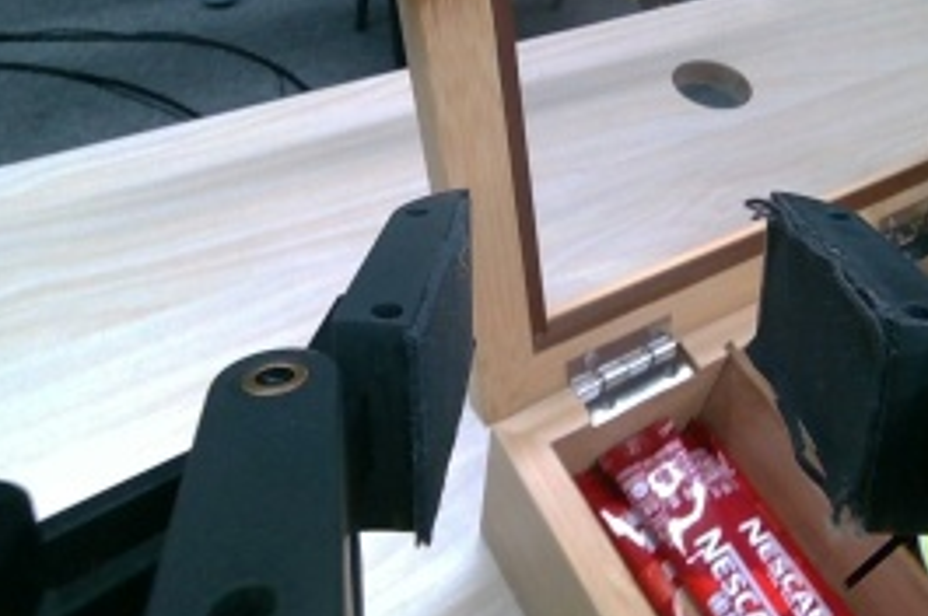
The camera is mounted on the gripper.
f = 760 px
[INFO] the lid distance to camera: 21 cm
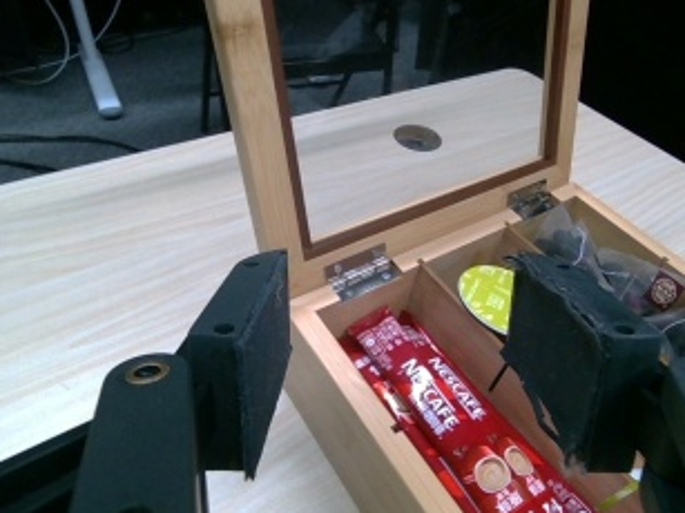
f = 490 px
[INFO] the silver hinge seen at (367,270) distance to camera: 25 cm
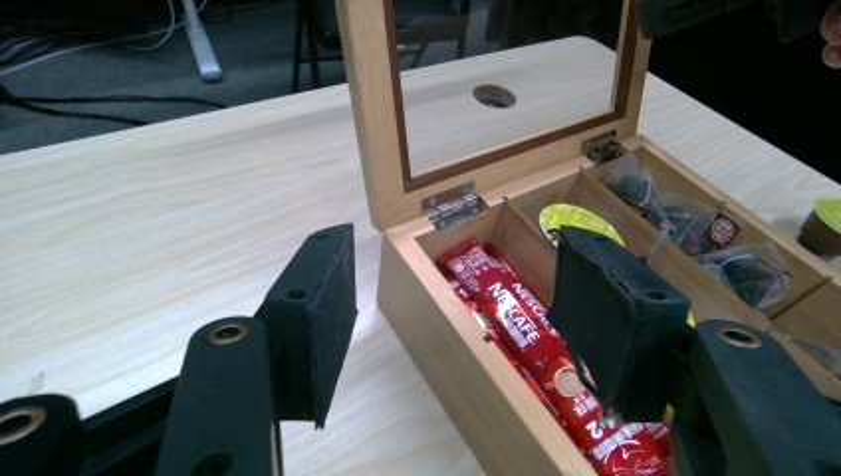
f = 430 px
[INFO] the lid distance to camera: 25 cm
